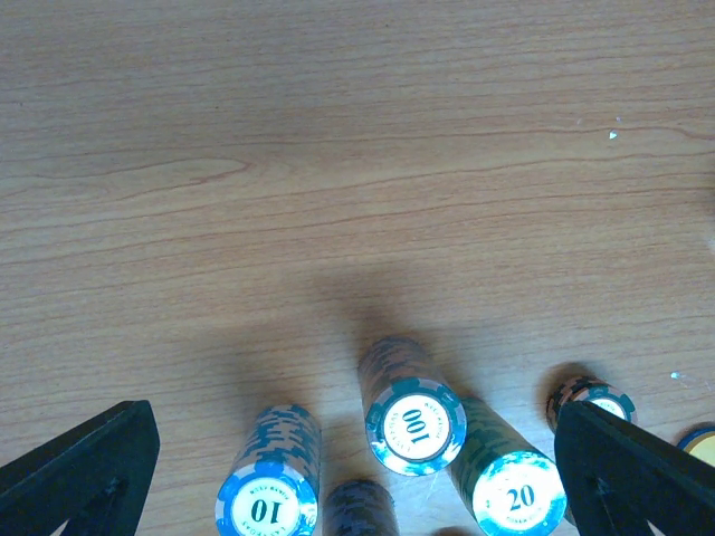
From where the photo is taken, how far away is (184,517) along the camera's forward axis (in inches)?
9.27

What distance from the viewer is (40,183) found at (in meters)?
0.23

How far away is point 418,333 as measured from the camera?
0.24 metres

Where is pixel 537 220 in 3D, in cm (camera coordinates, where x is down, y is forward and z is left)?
(-2.7, 23.8, -10.1)

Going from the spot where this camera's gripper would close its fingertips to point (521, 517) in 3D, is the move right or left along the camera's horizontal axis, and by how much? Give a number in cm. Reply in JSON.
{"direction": "right", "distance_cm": 6.7}

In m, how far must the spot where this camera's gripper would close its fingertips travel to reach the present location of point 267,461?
0.09

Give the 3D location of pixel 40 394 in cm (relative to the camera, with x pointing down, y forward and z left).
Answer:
(6.6, 22.9, 16.6)

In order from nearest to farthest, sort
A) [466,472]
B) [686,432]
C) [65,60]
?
[466,472], [65,60], [686,432]

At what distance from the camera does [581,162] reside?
23.8 centimetres

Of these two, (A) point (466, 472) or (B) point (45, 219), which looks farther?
(B) point (45, 219)

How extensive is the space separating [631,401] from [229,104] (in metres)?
0.26

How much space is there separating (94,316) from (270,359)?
9.6 cm

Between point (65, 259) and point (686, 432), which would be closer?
point (65, 259)

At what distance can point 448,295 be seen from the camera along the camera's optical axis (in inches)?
9.35

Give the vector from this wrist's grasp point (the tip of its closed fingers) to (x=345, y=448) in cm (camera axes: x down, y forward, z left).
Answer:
(6.3, 14.3, 0.5)

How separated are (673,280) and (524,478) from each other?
0.15 metres

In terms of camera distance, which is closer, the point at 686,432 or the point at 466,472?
the point at 466,472

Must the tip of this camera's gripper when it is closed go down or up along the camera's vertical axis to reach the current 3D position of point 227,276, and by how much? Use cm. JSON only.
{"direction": "up", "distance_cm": 3.1}

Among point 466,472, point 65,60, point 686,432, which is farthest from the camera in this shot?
point 686,432

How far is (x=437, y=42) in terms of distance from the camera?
0.758 ft

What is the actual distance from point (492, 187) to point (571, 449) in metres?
0.17

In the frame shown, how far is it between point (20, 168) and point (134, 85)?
0.239ft

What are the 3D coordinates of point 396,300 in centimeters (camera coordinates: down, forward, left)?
(1.6, 23.6, -2.3)

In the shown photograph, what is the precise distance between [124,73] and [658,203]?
0.30 m

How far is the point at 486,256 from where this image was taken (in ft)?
0.78

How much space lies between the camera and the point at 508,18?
23.2cm

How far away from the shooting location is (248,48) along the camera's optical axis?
0.23m
